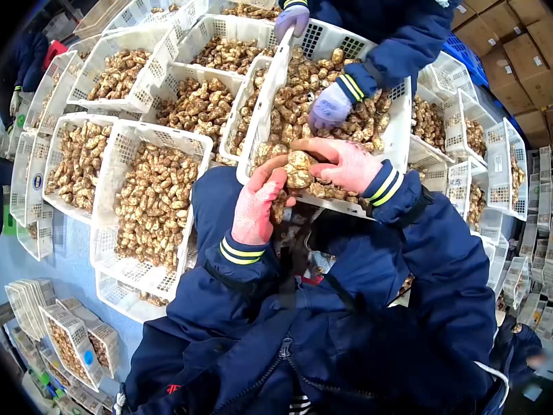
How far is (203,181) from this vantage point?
1.337 ft

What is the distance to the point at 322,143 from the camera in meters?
0.281

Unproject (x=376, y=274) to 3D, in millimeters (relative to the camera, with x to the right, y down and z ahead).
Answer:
(227, 156, 435)

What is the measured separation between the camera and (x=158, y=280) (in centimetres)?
56.4

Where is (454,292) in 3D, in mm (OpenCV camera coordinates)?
(257, 126, 209)

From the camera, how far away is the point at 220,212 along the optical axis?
1.257ft

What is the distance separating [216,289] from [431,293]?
0.325 m

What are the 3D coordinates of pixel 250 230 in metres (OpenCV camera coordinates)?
(-0.035, 0.032, 0.290)

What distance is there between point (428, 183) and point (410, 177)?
0.898 meters

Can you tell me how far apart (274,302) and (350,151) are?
0.286 metres

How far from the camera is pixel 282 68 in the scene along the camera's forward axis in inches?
16.66

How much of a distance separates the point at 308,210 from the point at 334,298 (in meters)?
0.555

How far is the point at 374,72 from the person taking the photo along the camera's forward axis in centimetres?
34.5

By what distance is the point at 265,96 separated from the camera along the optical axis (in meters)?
0.388

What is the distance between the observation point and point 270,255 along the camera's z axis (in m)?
0.474

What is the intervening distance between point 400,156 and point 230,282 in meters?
0.443

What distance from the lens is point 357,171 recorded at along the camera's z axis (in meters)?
0.261

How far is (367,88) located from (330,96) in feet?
0.287
